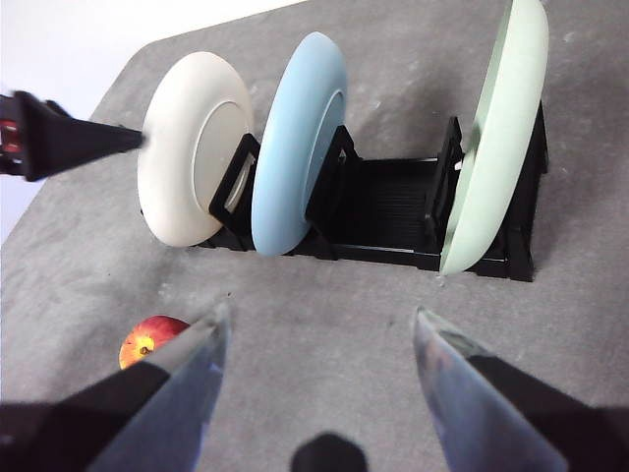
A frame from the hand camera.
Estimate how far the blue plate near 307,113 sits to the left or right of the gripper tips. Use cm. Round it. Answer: Left by 1 centimetre
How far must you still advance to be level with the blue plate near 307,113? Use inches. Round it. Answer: Roughly 8 inches
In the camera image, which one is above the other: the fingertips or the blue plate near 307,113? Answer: The blue plate near 307,113
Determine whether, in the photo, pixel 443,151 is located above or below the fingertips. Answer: Above
